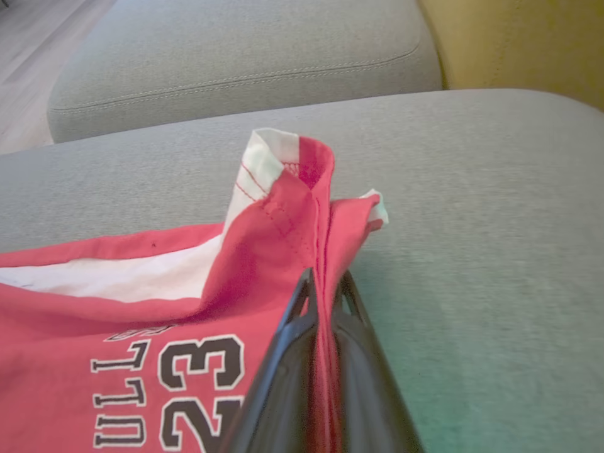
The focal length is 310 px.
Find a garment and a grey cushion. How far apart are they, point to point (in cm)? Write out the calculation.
Garment: pixel (95, 337), depth ≈ 15.4 cm
Grey cushion: pixel (177, 60), depth ≈ 39.6 cm
Gap across the image ≈ 30.1 cm
Depth gap = 39.6 - 15.4 = 24.2 cm
Total distance = √(gap across the image² + depth gap²) = √(30.1² + 24.2²) = 38.6 cm
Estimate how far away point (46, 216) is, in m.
0.221
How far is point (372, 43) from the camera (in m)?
0.374
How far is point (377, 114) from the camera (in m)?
0.254
